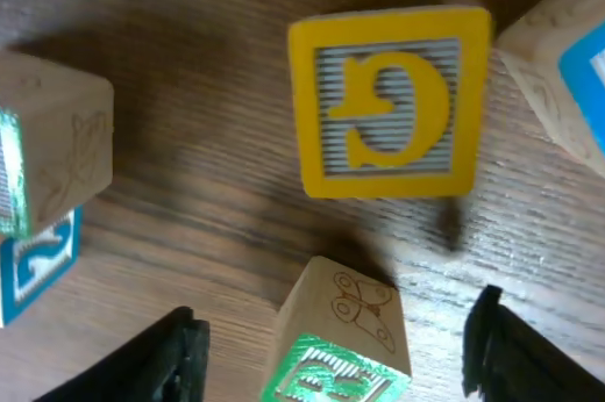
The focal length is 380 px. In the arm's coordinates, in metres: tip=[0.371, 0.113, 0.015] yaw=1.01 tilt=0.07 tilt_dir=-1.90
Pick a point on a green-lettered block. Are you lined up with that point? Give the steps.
Green-lettered block: at (337, 344)
Spot straight below the gripper: (315, 330)
Offset right in the image ≈ 0.005 m
Offset up in the image ≈ 0.001 m
Image right, in the arm's axes = (cos(yaw), sin(yaw)) = (cos(1.01), sin(1.01)) = (0.532, 0.847)
Image up, in the arm's axes = (-sin(yaw), cos(yaw)) = (-0.847, 0.532)
Move = offset right × image right + offset up × image up = 0.005 × (0.532, 0.847) + 0.001 × (-0.847, 0.532) = (0.002, 0.005) m
Goal = tip + move = (0.371, 0.113) + (0.002, 0.005) = (0.373, 0.118) m
Distance to move = √(0.002² + 0.005²) = 0.005 m
Lined up (within 0.02 m)? 0.005 < 0.02, so yes
